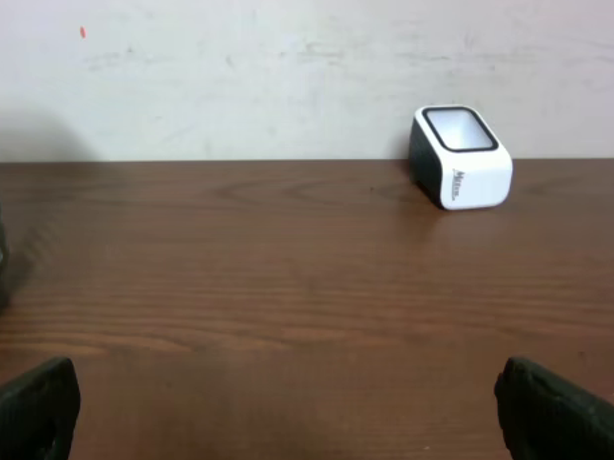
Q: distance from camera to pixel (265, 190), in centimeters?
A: 53.2 centimeters
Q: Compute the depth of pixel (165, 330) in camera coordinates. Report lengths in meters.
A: 0.330 meters
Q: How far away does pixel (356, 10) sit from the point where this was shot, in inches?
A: 20.7 inches
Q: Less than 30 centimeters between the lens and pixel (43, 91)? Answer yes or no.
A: no
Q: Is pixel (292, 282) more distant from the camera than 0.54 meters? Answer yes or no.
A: no
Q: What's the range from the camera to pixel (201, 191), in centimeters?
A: 52.6 centimeters
